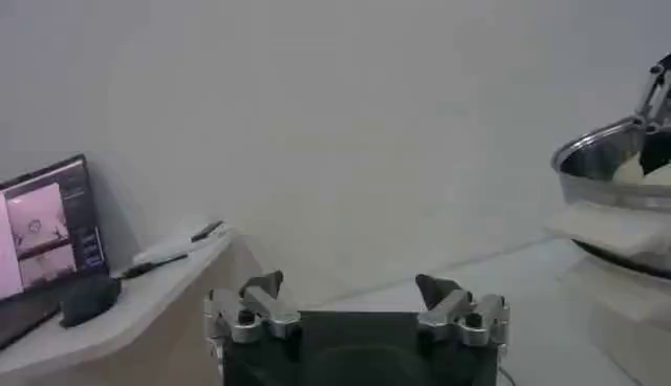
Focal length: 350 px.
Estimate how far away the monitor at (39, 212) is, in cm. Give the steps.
Real size: about 22.5 cm
Edge pixels: (32, 173), (53, 281)
Size in pixels = sqrt((53 - 32)^2 + (281 - 173)^2) = 110 px
Depth = focal length * real size / size in pixels = 350 * 22.5 / 110 = 71.6 cm
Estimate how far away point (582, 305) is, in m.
0.458
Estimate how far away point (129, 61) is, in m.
0.649
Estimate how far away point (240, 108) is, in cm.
64.6
